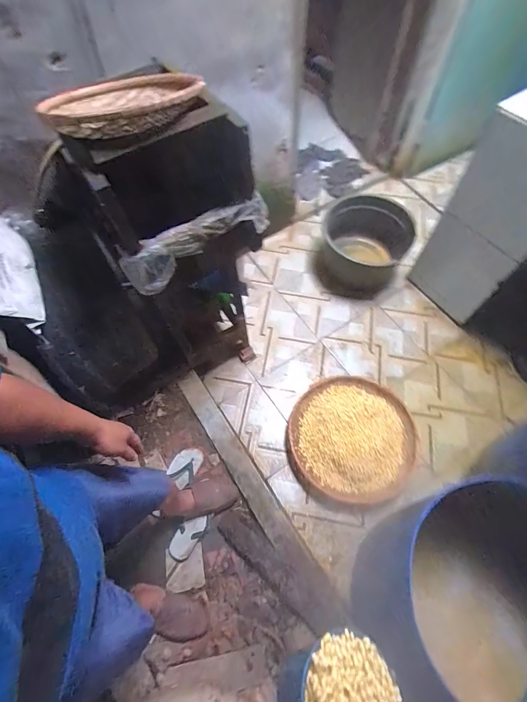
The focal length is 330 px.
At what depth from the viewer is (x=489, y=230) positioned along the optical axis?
140.9 centimetres

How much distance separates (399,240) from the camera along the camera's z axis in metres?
1.857

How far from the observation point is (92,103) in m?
0.849

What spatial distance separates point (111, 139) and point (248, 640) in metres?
1.417

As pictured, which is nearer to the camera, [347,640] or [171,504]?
[347,640]

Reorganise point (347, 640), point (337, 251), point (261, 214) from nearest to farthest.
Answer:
point (347, 640), point (261, 214), point (337, 251)

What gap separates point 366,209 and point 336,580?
1792 mm

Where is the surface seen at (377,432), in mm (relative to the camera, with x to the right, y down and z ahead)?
(488, 348, 1391)

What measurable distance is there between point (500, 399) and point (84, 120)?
188.9 cm

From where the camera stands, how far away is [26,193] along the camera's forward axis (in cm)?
107.4

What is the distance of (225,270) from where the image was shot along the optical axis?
1230 millimetres

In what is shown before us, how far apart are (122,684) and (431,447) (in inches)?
55.57

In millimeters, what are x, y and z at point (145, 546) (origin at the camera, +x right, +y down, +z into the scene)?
(-424, 700, 1170)

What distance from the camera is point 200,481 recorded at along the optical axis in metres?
1.267

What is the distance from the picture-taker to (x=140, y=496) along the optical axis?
2.449ft

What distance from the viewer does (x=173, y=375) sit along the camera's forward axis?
1.505 meters

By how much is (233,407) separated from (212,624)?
2.568 feet

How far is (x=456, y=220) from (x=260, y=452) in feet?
4.480

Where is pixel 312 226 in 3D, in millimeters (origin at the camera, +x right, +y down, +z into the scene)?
(301, -768, 2017)

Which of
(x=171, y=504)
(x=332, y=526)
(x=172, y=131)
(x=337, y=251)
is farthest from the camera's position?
(x=337, y=251)

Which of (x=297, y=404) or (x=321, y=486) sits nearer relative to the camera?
(x=321, y=486)

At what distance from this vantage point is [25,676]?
268mm
